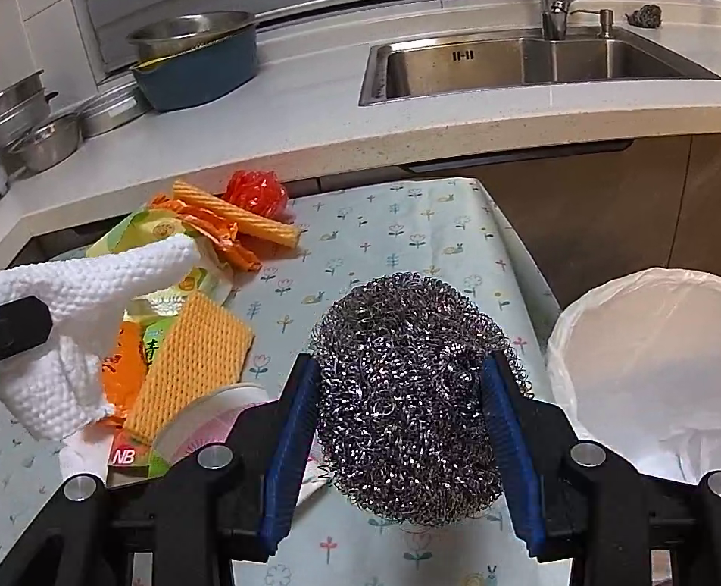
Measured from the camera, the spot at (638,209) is 56.8 centimeters away.
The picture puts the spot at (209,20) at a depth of 85.1 centimeters.
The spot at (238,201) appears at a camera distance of 49.6 centimeters.
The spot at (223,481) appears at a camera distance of 7.6 centimeters.
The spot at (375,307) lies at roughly 13.4 centimeters from the camera.
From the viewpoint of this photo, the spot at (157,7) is 93.0 centimeters away.
